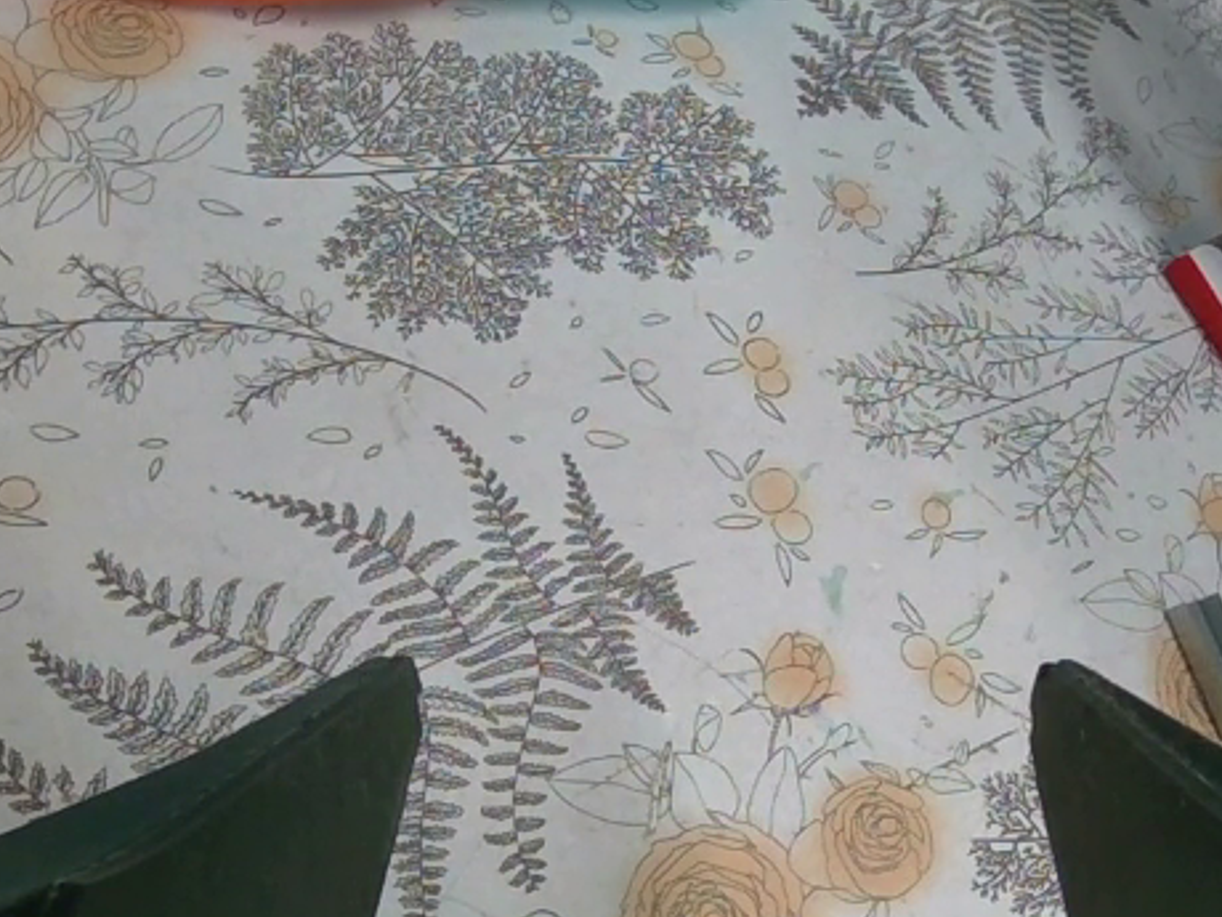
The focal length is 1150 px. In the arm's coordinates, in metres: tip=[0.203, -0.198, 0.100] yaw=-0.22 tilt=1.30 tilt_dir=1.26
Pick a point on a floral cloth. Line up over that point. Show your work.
Floral cloth: at (569, 341)
Spot straight below the gripper: (584, 807)
Gap right in the picture: about -0.011 m
Gap up in the picture: about 0.106 m
Picture right, in the arm's axes = (cos(yaw), sin(yaw)) = (cos(-0.22), sin(-0.22)) = (0.976, -0.218)
Picture up, in the arm's axes = (-sin(yaw), cos(yaw)) = (0.218, 0.976)
Move = gap right * picture right + gap up * picture up = -0.011 * (0.976, -0.218) + 0.106 * (0.218, 0.976) = (0.012, 0.106) m
Target = tip + move = (0.203, -0.198) + (0.012, 0.106) = (0.215, -0.092) m
Distance to move = sqrt(0.012^2 + 0.106^2) = 0.107 m
Lined up before moving (within 0.02 m)? 0.107 >= 0.02, so no
